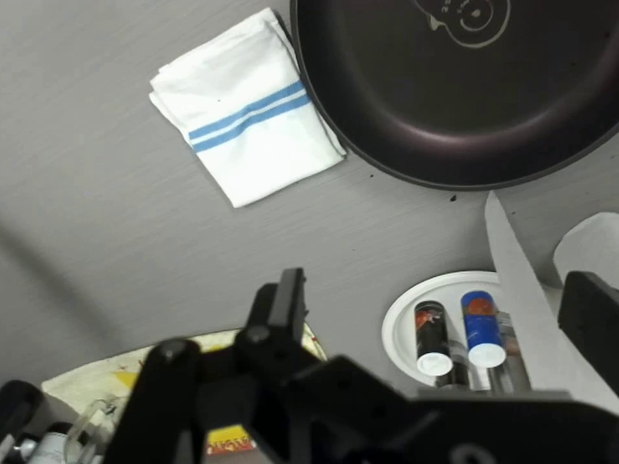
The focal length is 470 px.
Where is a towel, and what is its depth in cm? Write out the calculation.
Location: (228, 94)
Opposite edges: (205, 44), (284, 186)
Apparent size = √((284 - 205)² + (186 - 44)²) = 162 px
Real size ≈ 16.2 cm
Distance from the camera = focal length · real size / apparent size = 470 · 16.2 / 162 = 47.0 cm
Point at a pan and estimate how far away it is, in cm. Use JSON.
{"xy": [472, 91], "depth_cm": 45.2}
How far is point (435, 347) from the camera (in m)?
0.557
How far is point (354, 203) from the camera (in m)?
0.545
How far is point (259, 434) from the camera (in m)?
0.114
